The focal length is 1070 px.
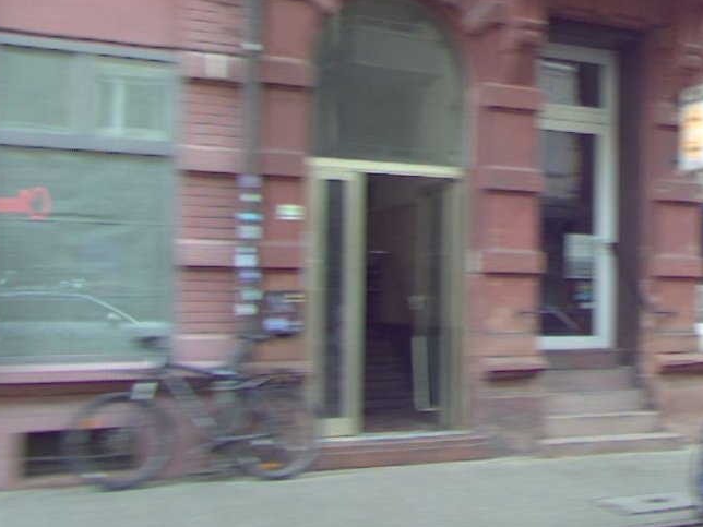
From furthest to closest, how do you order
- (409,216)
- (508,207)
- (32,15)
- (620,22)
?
(409,216), (620,22), (508,207), (32,15)

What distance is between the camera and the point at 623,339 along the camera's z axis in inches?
401

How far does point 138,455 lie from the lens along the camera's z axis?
27.5 feet

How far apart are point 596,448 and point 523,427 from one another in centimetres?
66

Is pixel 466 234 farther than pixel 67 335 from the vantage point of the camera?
Yes

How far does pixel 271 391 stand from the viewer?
8.59 meters

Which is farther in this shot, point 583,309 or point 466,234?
point 583,309

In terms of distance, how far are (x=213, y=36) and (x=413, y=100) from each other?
3.26 metres

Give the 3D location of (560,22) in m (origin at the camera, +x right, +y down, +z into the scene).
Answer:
(1.92, -2.16, 9.81)

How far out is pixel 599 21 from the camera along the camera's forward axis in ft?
32.7

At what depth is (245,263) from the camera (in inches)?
342

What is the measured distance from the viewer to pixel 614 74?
10360 mm

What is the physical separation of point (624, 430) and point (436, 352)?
5.99ft

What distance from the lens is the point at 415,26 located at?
11416 mm

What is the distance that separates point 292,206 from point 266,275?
0.55 meters

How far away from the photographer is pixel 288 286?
8.71 m

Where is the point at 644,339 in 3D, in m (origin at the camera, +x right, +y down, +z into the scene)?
(2.75, 0.70, 9.86)

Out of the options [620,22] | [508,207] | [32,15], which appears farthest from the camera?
[620,22]

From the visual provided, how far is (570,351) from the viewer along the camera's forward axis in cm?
1021

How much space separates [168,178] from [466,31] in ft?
8.91

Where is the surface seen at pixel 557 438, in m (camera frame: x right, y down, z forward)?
(1.74, 1.43, 9.04)

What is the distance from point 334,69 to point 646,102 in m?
5.37

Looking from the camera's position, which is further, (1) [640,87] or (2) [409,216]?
(2) [409,216]
